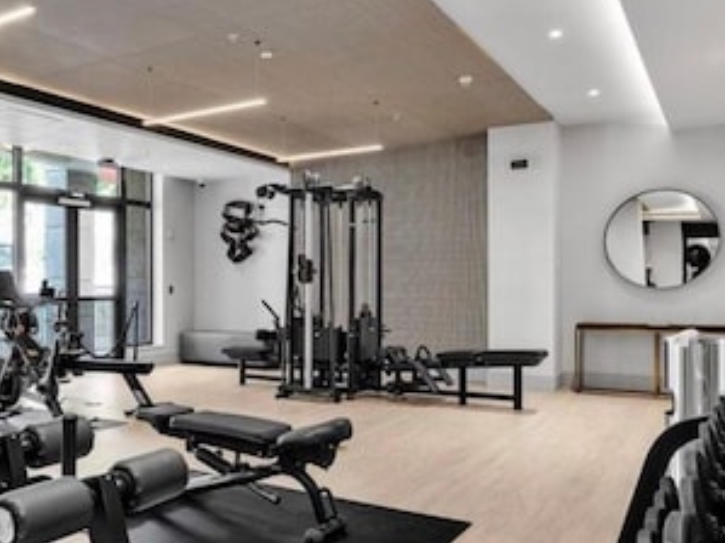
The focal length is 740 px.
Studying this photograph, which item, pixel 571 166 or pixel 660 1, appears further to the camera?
pixel 571 166

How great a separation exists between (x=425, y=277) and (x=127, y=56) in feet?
16.6

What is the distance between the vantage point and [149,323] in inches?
404

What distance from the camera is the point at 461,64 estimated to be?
6383 mm

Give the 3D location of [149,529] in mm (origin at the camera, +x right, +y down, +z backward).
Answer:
(-1033, 1248, -3455)

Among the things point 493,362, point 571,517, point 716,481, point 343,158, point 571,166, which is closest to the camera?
point 716,481

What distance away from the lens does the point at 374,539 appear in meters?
3.50

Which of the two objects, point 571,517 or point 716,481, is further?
point 571,517

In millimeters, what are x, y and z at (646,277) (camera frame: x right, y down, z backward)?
(2925, 65, -8525)

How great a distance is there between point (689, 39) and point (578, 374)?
13.4 ft

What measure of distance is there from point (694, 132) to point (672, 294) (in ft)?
5.58

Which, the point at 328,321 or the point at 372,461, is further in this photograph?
the point at 328,321

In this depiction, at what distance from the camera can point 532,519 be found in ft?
12.9

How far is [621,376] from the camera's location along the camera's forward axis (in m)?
8.60

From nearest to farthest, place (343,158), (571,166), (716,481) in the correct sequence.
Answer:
(716,481)
(571,166)
(343,158)

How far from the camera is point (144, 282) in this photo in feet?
33.6

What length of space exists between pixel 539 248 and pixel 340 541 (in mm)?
5688

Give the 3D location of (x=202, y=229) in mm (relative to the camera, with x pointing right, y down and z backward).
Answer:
(-2450, -642, -10996)

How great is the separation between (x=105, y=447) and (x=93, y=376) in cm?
380

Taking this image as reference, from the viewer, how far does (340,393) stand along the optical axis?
24.9ft

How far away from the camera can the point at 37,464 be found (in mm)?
2316

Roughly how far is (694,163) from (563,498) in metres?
5.24

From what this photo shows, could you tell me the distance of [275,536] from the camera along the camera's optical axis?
136 inches
